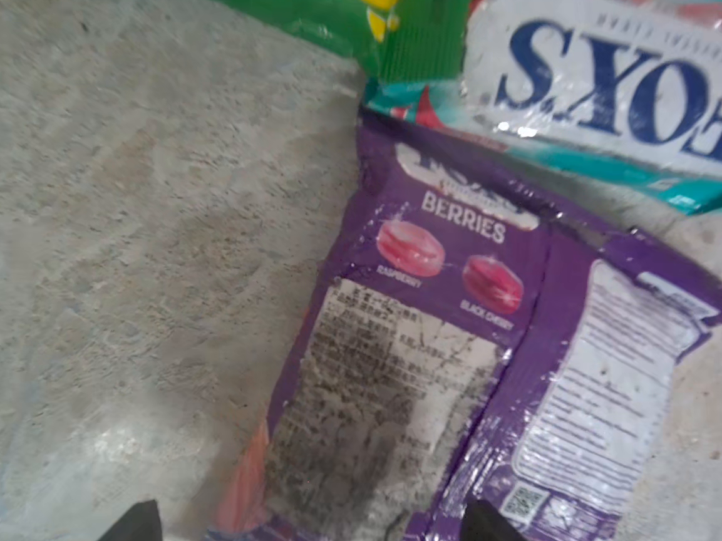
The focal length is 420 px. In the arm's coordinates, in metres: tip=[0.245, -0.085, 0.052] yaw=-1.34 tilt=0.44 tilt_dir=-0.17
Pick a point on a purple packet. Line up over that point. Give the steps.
Purple packet: pixel (414, 389)
Going straight down, the gripper lands at: (310, 492)
Offset right in the image ≈ 0.026 m
Offset up in the image ≈ 0.024 m
Image right, in the arm's axes = (cos(yaw), sin(yaw)) = (cos(-1.34), sin(-1.34)) = (0.229, -0.973)
Image up, in the arm's axes = (-sin(yaw), cos(yaw)) = (0.973, 0.229)
Move = offset right * image right + offset up * image up = 0.026 * (0.229, -0.973) + 0.024 * (0.973, 0.229) = (0.029, -0.020) m
New position = tip + move = (0.245, -0.085) + (0.029, -0.020) = (0.274, -0.105) m
Length of the move = sqrt(0.029^2 + (-0.020)^2) = 0.035 m
Lined up before moving (within 0.02 m)? 0.035 >= 0.02, so no
